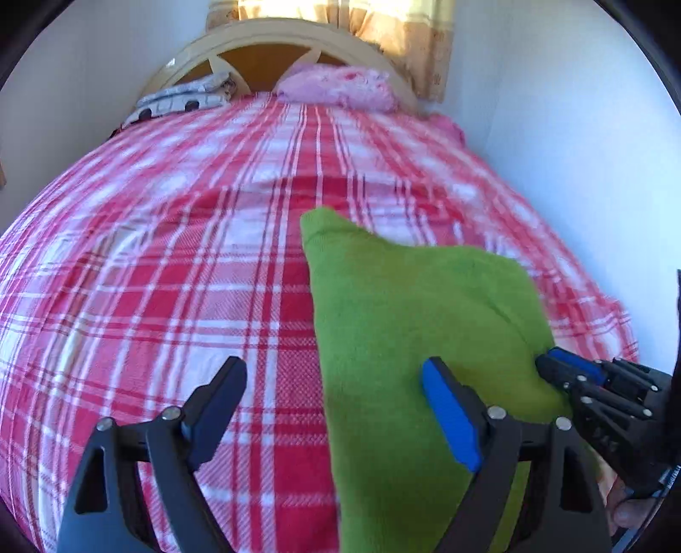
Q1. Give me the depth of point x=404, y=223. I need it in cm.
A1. roughly 32 centimeters

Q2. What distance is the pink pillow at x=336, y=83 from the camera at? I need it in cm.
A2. roughly 93 centimeters

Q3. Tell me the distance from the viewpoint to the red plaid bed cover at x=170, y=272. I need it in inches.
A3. roughly 9 inches

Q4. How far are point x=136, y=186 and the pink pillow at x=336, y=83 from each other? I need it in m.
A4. roughly 1.03 meters

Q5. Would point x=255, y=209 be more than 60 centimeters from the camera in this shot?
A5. nope

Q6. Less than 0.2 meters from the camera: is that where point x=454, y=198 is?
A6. nope

